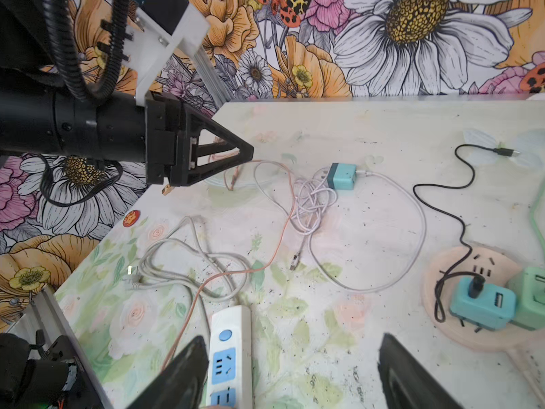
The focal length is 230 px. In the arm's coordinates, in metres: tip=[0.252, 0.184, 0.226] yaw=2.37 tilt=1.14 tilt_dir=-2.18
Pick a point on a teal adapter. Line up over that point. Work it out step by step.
Teal adapter: pixel (484, 303)
Where the gripper would land: (356, 379)
Gap right in the image ≈ 0.126 m
Gap up in the image ≈ 0.045 m
Image right, in the arm's axes = (cos(yaw), sin(yaw)) = (cos(2.37), sin(2.37)) = (-0.717, 0.697)
Image up, in the arm's axes = (-sin(yaw), cos(yaw)) = (-0.697, -0.717)
Move = gap right * image right + gap up * image up = 0.126 * (-0.717, 0.697) + 0.045 * (-0.697, -0.717) = (-0.122, 0.056) m
Target = tip + move = (0.252, 0.184) + (-0.122, 0.056) = (0.130, 0.240) m
Length of the move = sqrt((-0.122)^2 + 0.056^2) = 0.134 m
Lined up already (within 0.02 m)? 0.134 >= 0.02, so no
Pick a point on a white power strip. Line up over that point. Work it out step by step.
White power strip: pixel (229, 391)
Where the gripper would land: (356, 379)
Gap right in the image ≈ -0.149 m
Gap up in the image ≈ -0.007 m
Image right, in the arm's axes = (cos(yaw), sin(yaw)) = (cos(2.37), sin(2.37)) = (-0.717, 0.697)
Image up, in the arm's axes = (-sin(yaw), cos(yaw)) = (-0.697, -0.717)
Move = gap right * image right + gap up * image up = -0.149 * (-0.717, 0.697) + (-0.007) * (-0.697, -0.717) = (0.112, -0.099) m
Target = tip + move = (0.252, 0.184) + (0.112, -0.099) = (0.364, 0.085) m
Length of the move = sqrt(0.112^2 + (-0.099)^2) = 0.149 m
Lined up already (within 0.02 m)? 0.149 >= 0.02, so no
